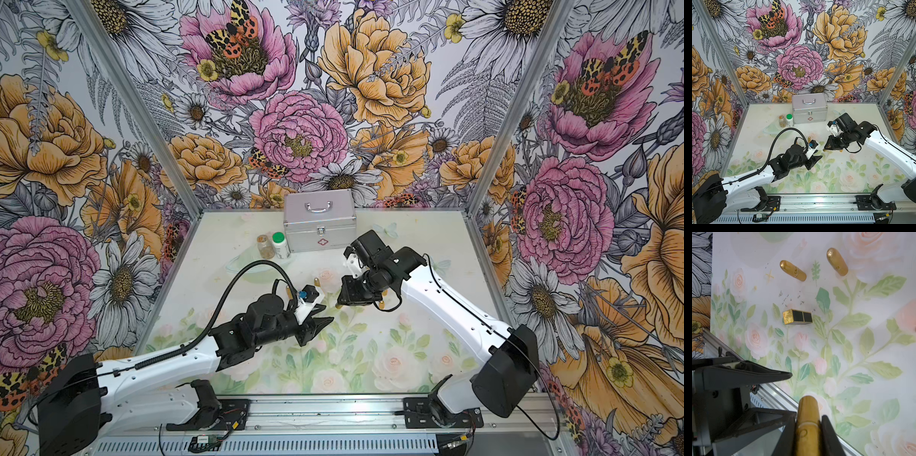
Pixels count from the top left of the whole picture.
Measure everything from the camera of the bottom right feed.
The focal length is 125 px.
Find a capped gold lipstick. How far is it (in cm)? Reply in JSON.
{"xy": [807, 406], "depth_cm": 10.3}
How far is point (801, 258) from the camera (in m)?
0.287
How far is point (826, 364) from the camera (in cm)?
29.4
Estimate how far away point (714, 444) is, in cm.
12.0
